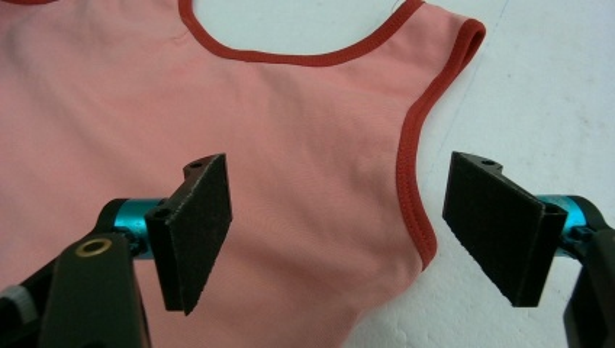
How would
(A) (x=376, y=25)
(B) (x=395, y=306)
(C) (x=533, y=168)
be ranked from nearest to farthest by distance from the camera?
(B) (x=395, y=306) < (C) (x=533, y=168) < (A) (x=376, y=25)

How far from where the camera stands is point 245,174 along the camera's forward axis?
6.41 inches

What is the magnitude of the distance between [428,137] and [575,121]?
8.2cm

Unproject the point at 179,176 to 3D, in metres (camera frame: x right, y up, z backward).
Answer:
(-0.066, -0.001, -0.163)

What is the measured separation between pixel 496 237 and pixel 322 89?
13.1 cm

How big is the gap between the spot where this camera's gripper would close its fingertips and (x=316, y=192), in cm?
4.4

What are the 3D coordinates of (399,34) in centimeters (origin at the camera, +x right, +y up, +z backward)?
(5.8, 8.7, -19.4)

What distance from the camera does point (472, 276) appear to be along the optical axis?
0.14 meters

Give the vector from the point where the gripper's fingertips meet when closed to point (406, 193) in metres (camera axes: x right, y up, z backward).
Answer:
(0.035, 0.000, -0.026)

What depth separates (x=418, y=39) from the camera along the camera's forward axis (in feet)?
0.63

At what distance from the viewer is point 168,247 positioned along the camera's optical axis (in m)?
0.07

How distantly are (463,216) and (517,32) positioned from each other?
176 millimetres

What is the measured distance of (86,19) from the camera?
0.23 meters

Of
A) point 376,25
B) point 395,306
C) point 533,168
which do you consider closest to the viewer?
point 395,306

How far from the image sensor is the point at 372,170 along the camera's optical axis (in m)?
0.16

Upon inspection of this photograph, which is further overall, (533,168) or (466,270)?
(533,168)

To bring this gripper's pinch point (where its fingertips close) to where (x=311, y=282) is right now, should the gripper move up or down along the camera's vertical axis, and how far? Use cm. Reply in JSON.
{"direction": "down", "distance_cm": 3.8}

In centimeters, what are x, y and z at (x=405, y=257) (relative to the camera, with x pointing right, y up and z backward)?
(4.3, -3.6, -13.7)

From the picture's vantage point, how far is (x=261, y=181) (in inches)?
6.31

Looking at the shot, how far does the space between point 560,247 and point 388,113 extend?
0.12 m

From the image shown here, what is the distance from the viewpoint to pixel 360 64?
19.5 centimetres

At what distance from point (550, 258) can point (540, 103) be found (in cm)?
14.2

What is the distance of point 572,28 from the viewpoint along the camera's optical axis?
0.20 meters

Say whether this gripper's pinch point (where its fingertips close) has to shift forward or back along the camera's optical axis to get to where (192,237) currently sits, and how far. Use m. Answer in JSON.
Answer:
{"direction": "back", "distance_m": 0.037}

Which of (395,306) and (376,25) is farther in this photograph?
(376,25)

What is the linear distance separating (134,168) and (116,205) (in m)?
0.10

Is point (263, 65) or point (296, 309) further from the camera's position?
point (263, 65)
